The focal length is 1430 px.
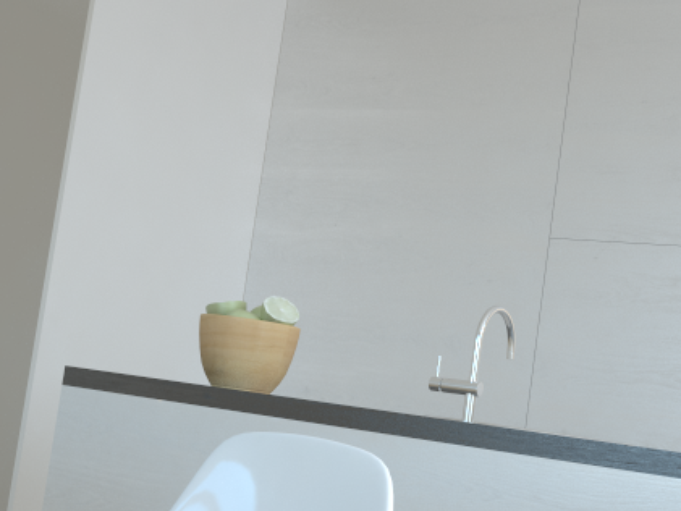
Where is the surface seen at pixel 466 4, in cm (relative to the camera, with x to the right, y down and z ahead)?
(41, -82, 466)

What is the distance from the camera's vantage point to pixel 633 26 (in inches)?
171

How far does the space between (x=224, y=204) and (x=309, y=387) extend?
68 cm

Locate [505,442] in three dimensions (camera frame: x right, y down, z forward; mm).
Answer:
(273, 310, 2387)

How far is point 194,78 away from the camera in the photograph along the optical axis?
462cm

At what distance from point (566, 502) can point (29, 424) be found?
2.16m

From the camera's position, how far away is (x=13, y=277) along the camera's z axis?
19.2 ft

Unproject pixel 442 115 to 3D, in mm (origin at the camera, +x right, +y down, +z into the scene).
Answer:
(328, -452, 4643)

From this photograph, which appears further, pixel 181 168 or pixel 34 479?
pixel 181 168

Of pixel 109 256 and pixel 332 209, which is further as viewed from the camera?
pixel 332 209

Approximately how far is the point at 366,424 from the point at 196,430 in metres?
0.37

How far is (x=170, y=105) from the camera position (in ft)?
14.9

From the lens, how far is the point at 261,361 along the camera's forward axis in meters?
2.81

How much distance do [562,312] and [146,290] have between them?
50.6 inches

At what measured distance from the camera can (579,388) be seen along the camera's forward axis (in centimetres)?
424

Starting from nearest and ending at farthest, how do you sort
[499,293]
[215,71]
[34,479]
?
[34,479] → [499,293] → [215,71]

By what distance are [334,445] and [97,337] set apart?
2649 mm

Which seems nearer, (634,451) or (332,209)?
(634,451)

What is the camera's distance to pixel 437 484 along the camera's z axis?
2439mm

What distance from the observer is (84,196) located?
13.8 feet

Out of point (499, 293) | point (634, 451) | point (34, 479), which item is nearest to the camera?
point (634, 451)

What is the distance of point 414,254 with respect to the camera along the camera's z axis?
4.61 meters

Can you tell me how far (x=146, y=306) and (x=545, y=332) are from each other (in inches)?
48.8
